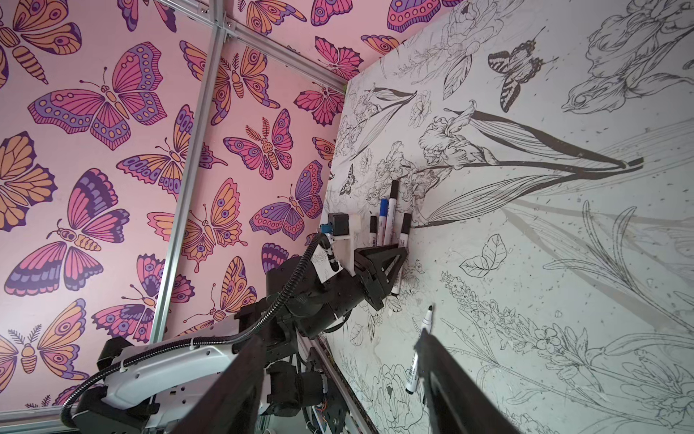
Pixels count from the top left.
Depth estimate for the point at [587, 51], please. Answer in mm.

254

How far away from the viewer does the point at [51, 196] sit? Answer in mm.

569

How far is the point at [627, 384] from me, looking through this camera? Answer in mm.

195

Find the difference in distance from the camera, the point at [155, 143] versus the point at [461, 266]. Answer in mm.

303

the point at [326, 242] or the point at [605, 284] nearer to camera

point at [605, 284]

